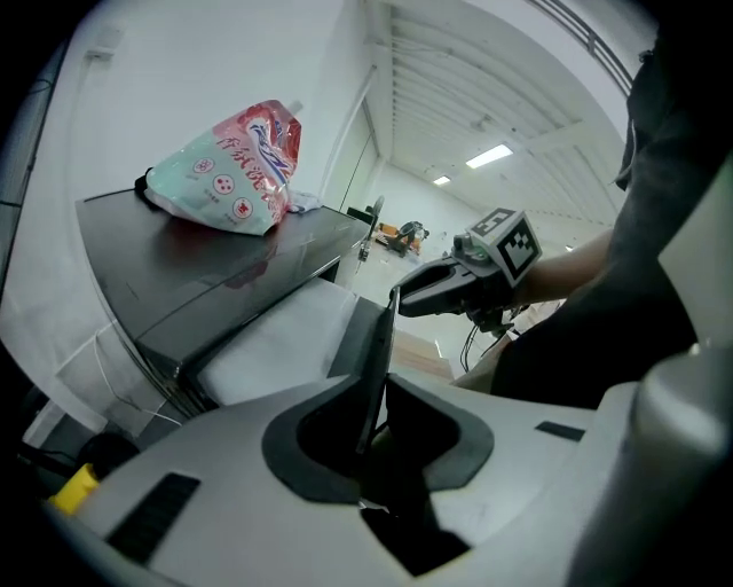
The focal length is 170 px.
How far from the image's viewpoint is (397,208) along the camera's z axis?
14.995 feet

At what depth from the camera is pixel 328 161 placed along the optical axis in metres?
1.58

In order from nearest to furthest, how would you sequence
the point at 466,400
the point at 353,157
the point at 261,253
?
1. the point at 466,400
2. the point at 261,253
3. the point at 353,157

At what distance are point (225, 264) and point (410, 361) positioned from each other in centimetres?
184.6

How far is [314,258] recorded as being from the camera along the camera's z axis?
7.78 inches

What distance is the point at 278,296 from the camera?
123 mm

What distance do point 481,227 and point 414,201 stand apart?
5086 mm

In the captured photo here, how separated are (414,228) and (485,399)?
463.7 cm

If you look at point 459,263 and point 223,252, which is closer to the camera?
point 223,252

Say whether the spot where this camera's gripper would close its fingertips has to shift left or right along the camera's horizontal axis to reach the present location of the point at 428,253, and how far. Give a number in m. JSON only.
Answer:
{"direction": "right", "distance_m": 1.708}

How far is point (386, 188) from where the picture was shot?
4470 millimetres

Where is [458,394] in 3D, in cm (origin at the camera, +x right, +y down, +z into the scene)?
(4.6, 5.3, 7.5)

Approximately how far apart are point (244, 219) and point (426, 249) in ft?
16.39

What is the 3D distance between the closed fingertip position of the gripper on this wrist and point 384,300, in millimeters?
2422

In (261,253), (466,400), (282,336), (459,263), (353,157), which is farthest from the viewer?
(353,157)

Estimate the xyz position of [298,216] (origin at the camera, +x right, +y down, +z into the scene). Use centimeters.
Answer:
(-14.9, -16.0, 33.2)

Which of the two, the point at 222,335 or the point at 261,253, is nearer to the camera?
the point at 222,335

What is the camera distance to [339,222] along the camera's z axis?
0.42 m

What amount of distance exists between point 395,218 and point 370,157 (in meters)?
1.75

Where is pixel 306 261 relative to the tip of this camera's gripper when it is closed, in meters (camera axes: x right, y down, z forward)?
(-0.077, -0.086, 0.074)

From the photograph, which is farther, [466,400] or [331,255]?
[331,255]

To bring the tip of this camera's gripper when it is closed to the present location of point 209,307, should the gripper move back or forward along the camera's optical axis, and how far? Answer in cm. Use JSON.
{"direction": "back", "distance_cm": 2.5}

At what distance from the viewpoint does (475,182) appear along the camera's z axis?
3.29 m

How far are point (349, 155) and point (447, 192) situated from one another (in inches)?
127.00

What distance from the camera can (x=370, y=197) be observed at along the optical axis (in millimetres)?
4562

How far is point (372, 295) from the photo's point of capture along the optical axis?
253.2cm

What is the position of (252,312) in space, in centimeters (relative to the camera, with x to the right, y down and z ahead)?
(-7.6, 1.4, 10.0)
